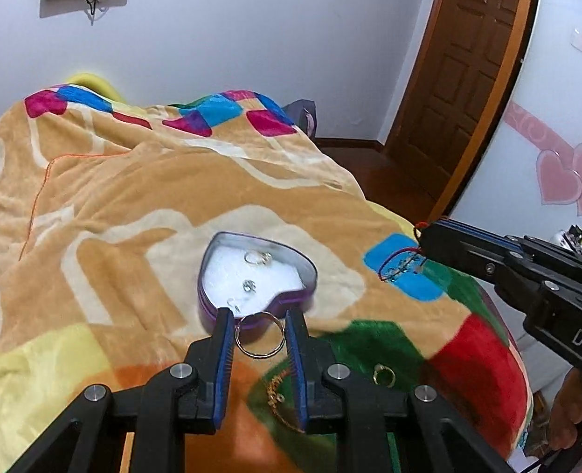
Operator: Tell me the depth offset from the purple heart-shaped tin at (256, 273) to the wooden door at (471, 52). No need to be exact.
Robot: It's 105 centimetres farther away.
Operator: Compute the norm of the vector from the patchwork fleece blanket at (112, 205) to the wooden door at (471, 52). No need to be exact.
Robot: Somewhere around 208 centimetres.
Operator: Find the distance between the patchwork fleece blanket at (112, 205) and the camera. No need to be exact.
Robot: 27 centimetres.
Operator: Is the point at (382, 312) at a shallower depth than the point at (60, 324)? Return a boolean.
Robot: false
